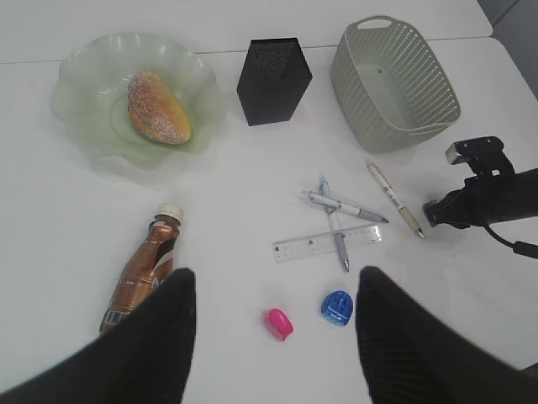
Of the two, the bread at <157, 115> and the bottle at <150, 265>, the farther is the bread.
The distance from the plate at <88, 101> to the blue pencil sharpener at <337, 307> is 43.4 cm.
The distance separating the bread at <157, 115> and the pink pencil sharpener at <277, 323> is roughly 30.3 cm.
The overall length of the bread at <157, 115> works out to 10.4 cm.
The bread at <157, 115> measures 6.6 cm across.
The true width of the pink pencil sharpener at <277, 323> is 3.7 cm.
